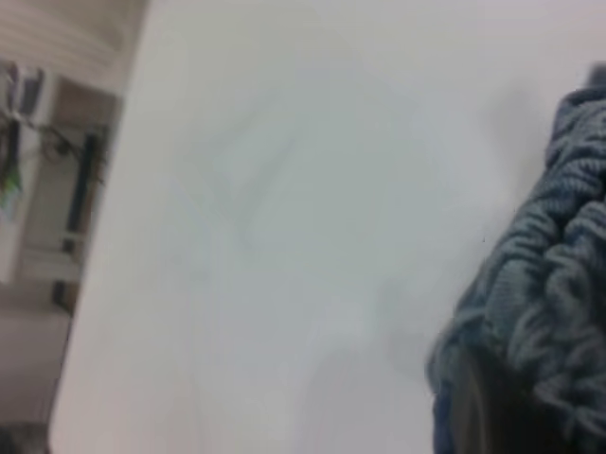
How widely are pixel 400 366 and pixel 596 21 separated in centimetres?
19.0

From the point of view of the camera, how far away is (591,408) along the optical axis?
0.359ft

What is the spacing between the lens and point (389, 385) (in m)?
0.31

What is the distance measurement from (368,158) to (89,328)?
1.382 feet

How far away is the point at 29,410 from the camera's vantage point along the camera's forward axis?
8.802ft

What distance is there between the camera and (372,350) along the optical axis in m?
0.33

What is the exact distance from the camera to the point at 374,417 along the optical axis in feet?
1.04

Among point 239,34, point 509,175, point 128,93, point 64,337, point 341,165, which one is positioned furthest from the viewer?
point 64,337

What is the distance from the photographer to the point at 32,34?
2.180 ft

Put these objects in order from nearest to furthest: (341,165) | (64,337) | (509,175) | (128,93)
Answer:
1. (509,175)
2. (341,165)
3. (128,93)
4. (64,337)

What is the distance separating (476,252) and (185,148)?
12.83 inches

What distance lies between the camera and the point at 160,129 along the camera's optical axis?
0.58m

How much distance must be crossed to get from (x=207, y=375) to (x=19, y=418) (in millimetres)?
2635

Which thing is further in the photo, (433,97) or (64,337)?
(64,337)

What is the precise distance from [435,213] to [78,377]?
48.7cm

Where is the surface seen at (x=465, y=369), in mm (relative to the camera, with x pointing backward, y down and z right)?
(-120, 29, 35)

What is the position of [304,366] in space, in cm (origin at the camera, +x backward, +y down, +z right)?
(-36.6, 8.6, 0.4)

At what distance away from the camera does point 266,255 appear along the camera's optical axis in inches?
16.29

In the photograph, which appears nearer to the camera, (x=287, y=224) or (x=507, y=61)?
(x=507, y=61)

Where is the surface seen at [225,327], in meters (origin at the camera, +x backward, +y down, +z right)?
(-0.439, 0.073, -0.055)

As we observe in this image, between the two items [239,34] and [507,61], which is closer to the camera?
[507,61]

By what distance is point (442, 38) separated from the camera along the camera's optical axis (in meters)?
0.32

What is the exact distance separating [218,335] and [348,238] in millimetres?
152
